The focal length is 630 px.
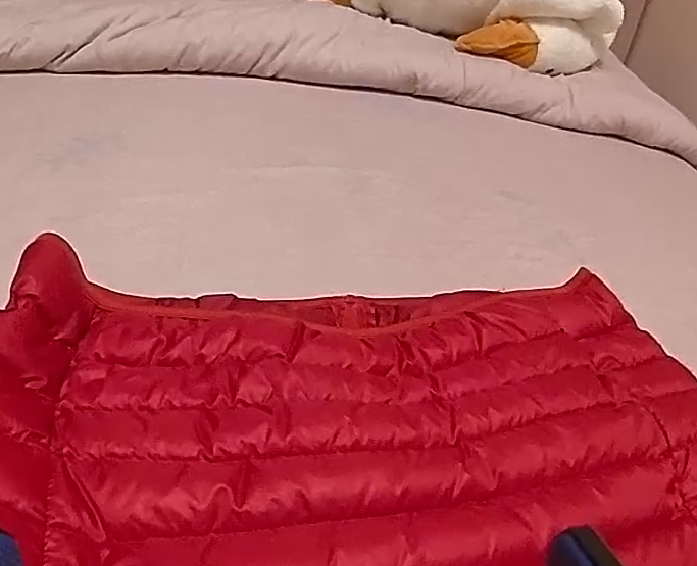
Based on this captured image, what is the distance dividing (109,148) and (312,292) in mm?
270

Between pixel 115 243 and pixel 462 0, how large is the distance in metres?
0.680

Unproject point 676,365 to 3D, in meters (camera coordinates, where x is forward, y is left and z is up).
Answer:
(0.346, -0.203, -0.045)

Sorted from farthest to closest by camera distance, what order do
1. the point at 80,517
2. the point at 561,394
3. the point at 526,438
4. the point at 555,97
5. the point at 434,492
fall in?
the point at 555,97
the point at 561,394
the point at 526,438
the point at 434,492
the point at 80,517

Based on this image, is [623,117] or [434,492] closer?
[434,492]

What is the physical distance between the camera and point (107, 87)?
68.3 centimetres

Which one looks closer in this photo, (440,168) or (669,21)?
(440,168)

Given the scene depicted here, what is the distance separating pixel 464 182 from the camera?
66.0 cm

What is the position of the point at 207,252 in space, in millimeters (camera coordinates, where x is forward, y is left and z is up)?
(468, 106, 24)

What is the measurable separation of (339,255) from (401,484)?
292 mm

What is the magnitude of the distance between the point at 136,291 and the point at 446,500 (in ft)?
0.902

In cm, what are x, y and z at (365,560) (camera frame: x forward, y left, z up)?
(19.5, -0.7, -9.2)

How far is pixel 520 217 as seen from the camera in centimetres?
62.3

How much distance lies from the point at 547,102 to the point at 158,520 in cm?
84.2

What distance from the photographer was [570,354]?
1.072 ft

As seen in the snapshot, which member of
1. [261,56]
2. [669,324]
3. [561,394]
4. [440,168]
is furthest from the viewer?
[261,56]

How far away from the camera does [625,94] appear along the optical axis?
932 millimetres

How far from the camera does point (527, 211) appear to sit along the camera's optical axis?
2.097 ft

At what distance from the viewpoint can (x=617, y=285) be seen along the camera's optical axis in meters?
0.568

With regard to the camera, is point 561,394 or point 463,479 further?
point 561,394

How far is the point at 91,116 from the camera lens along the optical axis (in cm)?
61.5

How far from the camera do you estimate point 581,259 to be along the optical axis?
588 mm

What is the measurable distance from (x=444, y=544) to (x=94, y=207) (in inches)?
15.81
